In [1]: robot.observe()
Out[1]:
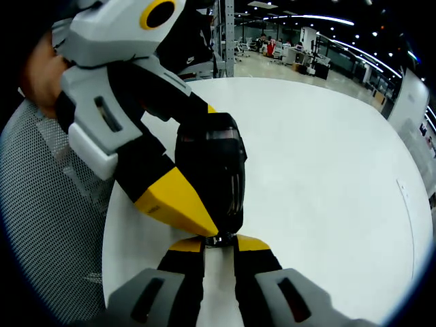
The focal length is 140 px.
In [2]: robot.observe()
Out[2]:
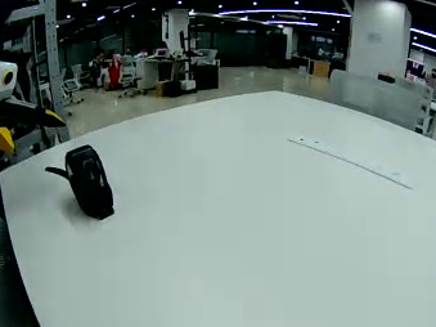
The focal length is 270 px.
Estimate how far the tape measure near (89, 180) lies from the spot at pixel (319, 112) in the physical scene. roughly 82.0cm
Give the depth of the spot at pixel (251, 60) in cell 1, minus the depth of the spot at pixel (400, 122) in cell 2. 238.1cm
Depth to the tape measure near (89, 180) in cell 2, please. roughly 33.9cm
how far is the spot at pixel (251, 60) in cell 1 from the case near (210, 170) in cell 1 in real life roughly 474.9cm
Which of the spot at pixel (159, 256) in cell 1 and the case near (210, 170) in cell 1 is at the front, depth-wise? the case near (210, 170) in cell 1
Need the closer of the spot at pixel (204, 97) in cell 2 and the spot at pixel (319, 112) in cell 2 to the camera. the spot at pixel (319, 112) in cell 2
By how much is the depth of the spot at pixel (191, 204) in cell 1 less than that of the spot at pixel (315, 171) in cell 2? 41.0cm
